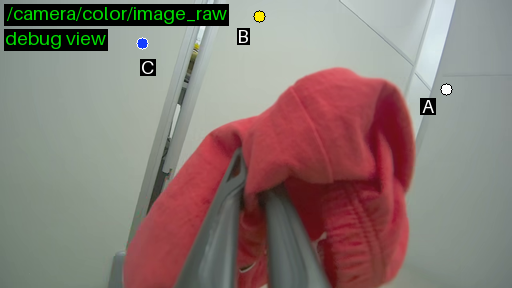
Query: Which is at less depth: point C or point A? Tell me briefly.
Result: Point C.
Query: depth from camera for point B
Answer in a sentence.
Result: The depth is 575 millimetres.
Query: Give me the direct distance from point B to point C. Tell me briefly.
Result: ~337 millimetres
